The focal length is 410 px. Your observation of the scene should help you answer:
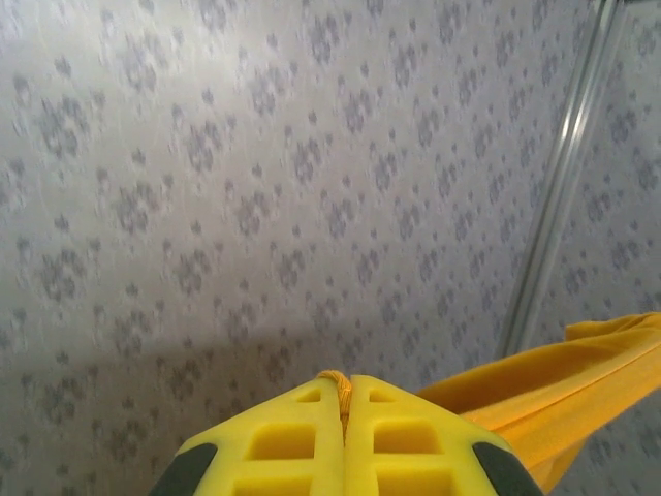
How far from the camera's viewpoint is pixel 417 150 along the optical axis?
541 millimetres

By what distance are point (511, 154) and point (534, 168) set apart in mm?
72

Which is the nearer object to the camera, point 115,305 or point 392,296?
point 115,305

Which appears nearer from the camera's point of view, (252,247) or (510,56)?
(252,247)

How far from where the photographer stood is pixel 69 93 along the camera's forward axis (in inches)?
12.93

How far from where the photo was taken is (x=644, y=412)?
61.0cm

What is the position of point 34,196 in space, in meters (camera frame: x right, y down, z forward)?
(-0.252, -0.043, 0.335)

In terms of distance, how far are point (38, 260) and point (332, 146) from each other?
1.021 feet

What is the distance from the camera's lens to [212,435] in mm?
66

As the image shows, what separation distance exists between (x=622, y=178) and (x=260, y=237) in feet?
1.887

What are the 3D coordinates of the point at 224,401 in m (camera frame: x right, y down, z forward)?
(-0.135, 0.186, 0.491)

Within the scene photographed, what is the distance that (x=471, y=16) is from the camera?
526 millimetres

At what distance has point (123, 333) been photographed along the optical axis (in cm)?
40.5

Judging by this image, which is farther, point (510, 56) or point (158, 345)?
point (510, 56)

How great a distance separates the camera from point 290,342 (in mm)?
520

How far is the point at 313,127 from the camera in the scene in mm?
453

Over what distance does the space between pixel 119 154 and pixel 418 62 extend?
362mm
